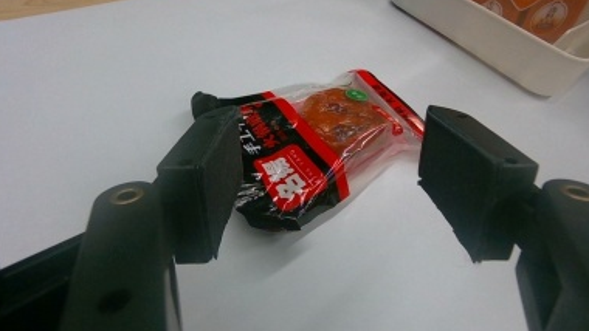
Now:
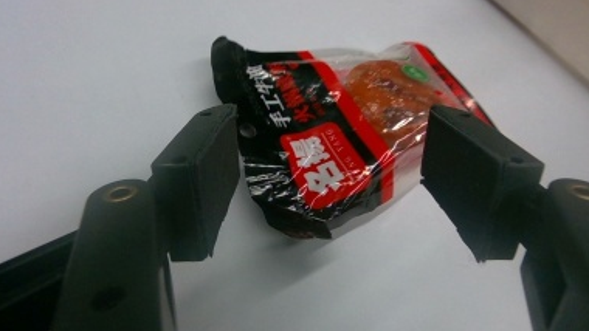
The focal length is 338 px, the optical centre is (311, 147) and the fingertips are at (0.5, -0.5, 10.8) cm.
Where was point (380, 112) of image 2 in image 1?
[330, 129]
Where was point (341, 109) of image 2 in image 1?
[300, 132]
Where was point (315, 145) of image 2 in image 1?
[282, 164]
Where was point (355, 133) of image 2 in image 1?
[312, 150]
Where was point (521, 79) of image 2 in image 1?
[453, 84]
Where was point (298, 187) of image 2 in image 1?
[271, 197]
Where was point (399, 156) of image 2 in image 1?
[347, 162]
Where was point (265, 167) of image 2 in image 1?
[244, 186]
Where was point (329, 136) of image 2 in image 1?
[292, 155]
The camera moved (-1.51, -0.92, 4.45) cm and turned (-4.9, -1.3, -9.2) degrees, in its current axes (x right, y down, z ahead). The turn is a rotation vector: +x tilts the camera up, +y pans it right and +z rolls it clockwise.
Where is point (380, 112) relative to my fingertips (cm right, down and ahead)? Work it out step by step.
In image 1: (330, 129)
Lens distortion: small
Corrected for the turn = (330, 129) rotated by (4.9, 1.3, 9.2) degrees = (343, 104)
Shift in x = 343 - 380 = -37 px
Pixels from centre = 343 - 311 = 32 px
Depth = (focal length · move right - pixels from centre · move ahead) / shift = (338 · (-1.51) - 32 · 4.45) / (-37) = (-510.38 - 142.4) / (-37) = -652.78 / (-37) = 17.6 cm
Right of the camera = (x - centre x) · depth / focal length = (380 - 311) · 17.6 / 338 = 3.6 cm
Down from the camera = (y - centre y) · depth / focal length = (112 - 147) · 17.6 / 338 = -1.8 cm
Offset = (right, down, depth) - fingertips = (3.6, -1.8, 17.6) - (0.5, -0.5, 10.8) = (3.1, -1.3, 6.8) cm
Would the fingertips close on that exact spot? no
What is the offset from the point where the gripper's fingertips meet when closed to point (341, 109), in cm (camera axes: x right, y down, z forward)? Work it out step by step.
In image 1: (300, 132)
Lens distortion: small
Corrected for the turn = (300, 132) rotated by (4.9, 1.3, 9.2) degrees = (312, 102)
Shift in x = 312 - 341 = -29 px
Pixels from centre = 312 - 311 = 1 px
Depth = (focal length · move right - pixels from centre · move ahead) / shift = (338 · (-1.51) - 1 · 4.45) / (-29) = (-510.38 - 4.45) / (-29) = -514.83 / (-29) = 17.8 cm
Right of the camera = (x - centre x) · depth / focal length = (341 - 311) · 17.8 / 338 = 1.6 cm
Down from the camera = (y - centre y) · depth / focal length = (109 - 147) · 17.8 / 338 = -2.0 cm
Offset = (right, down, depth) - fingertips = (1.6, -2.0, 17.8) - (0.5, -0.5, 10.8) = (1.1, -1.5, 7.0) cm
Would the fingertips close on that exact spot? no
